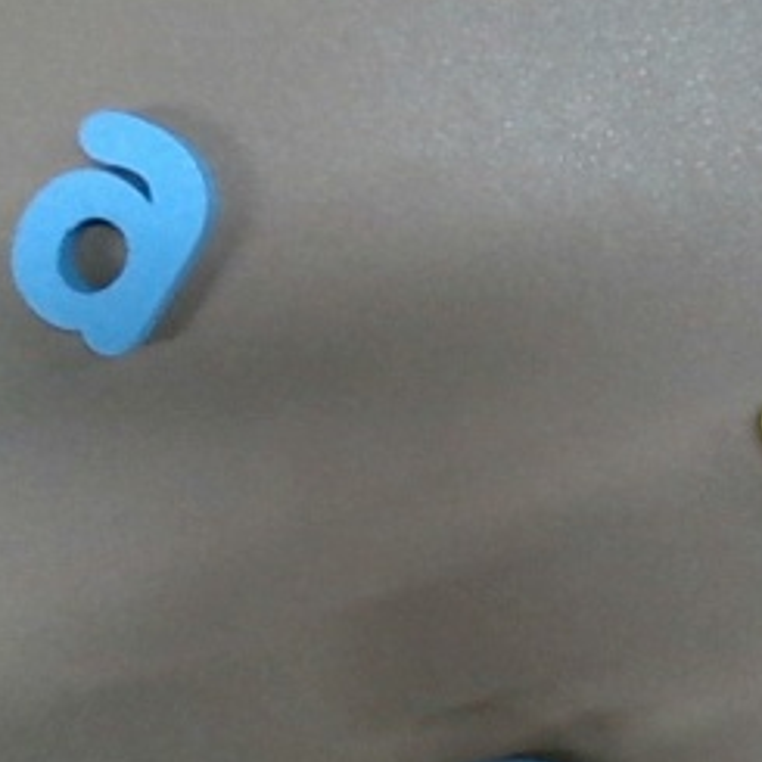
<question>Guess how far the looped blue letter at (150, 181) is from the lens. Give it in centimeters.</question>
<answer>The camera is 17.4 centimeters from the looped blue letter at (150, 181).</answer>
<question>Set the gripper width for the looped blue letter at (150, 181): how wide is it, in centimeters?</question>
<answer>2.4 centimeters or so.</answer>
